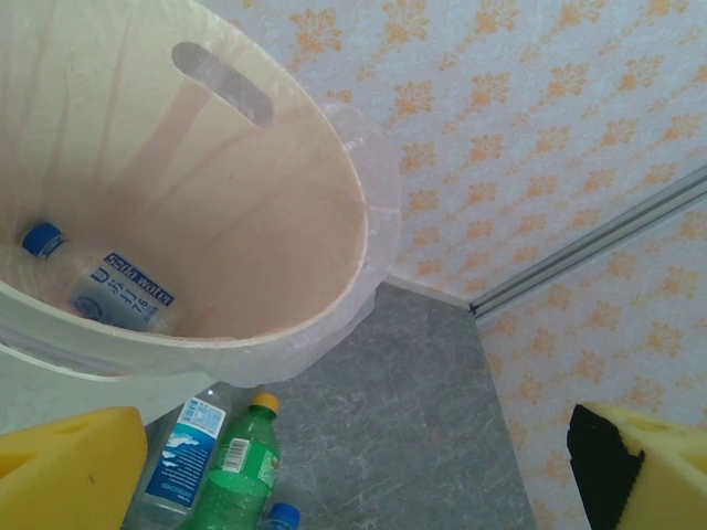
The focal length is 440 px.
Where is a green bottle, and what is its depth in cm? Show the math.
Position in the image: (239, 486)
Endpoints: (217, 456), (274, 478)
Size in pixels = √((274 - 217)² + (478 - 456)²) = 61 px
Real size ≈ 5.8 cm
Distance = focal length · real size / size in pixels = 440 · 5.8 / 61 = 41.8 cm
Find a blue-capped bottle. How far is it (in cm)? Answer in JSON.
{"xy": [92, 282], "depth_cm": 41.5}
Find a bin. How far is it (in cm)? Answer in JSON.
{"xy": [158, 137], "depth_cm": 37.9}
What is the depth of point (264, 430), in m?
0.439
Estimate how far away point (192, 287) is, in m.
0.460
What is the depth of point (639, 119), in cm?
59.0
